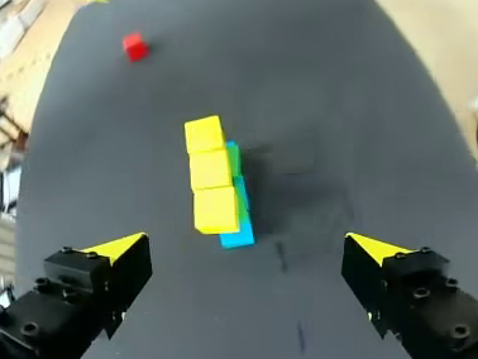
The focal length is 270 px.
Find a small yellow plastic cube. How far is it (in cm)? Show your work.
Position in the image: (210, 166)
Opposite edges: (190, 171), (229, 166)
Size in pixels = sqrt((229 - 190)^2 + (171 - 166)^2) = 39 px
Physical size ≈ 3.1 cm
Distance from the camera = focal length * physical size / size in pixels = 270 * 3.1 / 39 = 21.5 cm
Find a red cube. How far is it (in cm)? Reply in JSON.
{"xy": [134, 42], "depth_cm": 37.0}
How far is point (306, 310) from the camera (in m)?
0.226
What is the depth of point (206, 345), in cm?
21.1
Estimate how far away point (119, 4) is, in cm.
48.7
